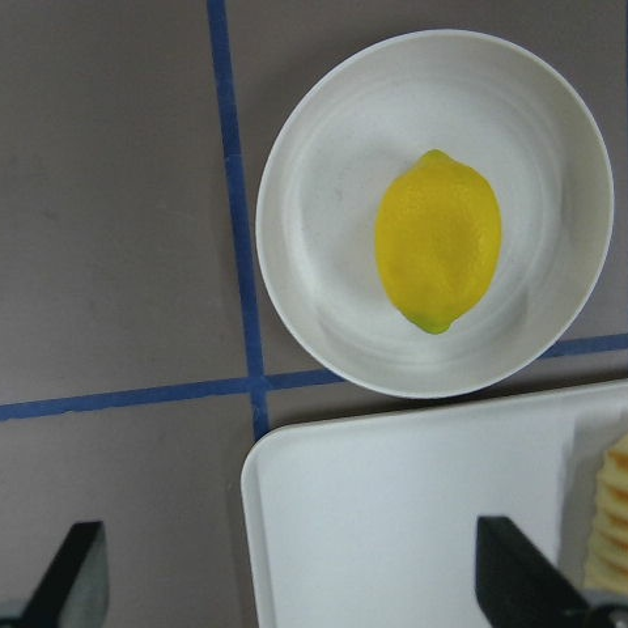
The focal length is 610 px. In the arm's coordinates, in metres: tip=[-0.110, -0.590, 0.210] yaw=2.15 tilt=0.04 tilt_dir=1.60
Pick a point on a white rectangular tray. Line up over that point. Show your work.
White rectangular tray: pixel (363, 506)
Where the gripper would land: (249, 362)
Error right in the image ~ 0.070 m
Error up in the image ~ -0.099 m
Image right, in the arm's axes = (cos(yaw), sin(yaw)) = (cos(2.15), sin(2.15)) = (-0.547, 0.837)
Image up, in the arm's axes = (-sin(yaw), cos(yaw)) = (-0.837, -0.547)
Move = error right * image right + error up * image up = 0.070 * (-0.547, 0.837) + (-0.099) * (-0.837, -0.547) = (0.045, 0.113) m
Target = tip + move = (-0.110, -0.590) + (0.045, 0.113) = (-0.065, -0.477) m
Distance to move = sqrt(0.045**2 + 0.113**2) = 0.122 m
Lined up already (within 0.02 m)? 0.122 >= 0.02, so no
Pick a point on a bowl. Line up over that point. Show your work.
Bowl: pixel (467, 94)
Where the gripper would land: (249, 362)
Error right in the image ~ 0.124 m
Error up in the image ~ 0.151 m
Image right, in the arm's axes = (cos(yaw), sin(yaw)) = (cos(2.15), sin(2.15)) = (-0.547, 0.837)
Image up, in the arm's axes = (-sin(yaw), cos(yaw)) = (-0.837, -0.547)
Move = error right * image right + error up * image up = 0.124 * (-0.547, 0.837) + 0.151 * (-0.837, -0.547) = (-0.194, 0.021) m
Target = tip + move = (-0.110, -0.590) + (-0.194, 0.021) = (-0.304, -0.569) m
Distance to move = sqrt((-0.194)**2 + 0.021**2) = 0.195 m
Lined up already (within 0.02 m)? 0.195 >= 0.02, so no
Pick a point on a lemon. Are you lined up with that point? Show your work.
Lemon: pixel (438, 223)
Where the gripper would land: (249, 362)
Error right in the image ~ 0.092 m
Error up in the image ~ 0.080 m
Image right, in the arm's axes = (cos(yaw), sin(yaw)) = (cos(2.15), sin(2.15)) = (-0.547, 0.837)
Image up, in the arm's axes = (-sin(yaw), cos(yaw)) = (-0.837, -0.547)
Move = error right * image right + error up * image up = 0.092 * (-0.547, 0.837) + 0.080 * (-0.837, -0.547) = (-0.117, 0.033) m
Target = tip + move = (-0.110, -0.590) + (-0.117, 0.033) = (-0.227, -0.557) m
Distance to move = sqrt((-0.117)**2 + 0.033**2) = 0.122 m
Lined up (within 0.02 m)? 0.122 >= 0.02, so no
